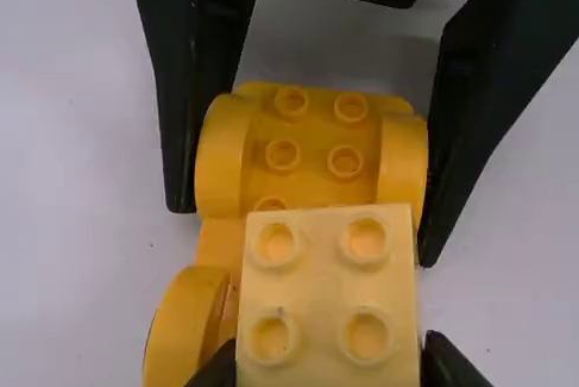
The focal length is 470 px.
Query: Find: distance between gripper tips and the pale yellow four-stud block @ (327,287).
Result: 22 mm.
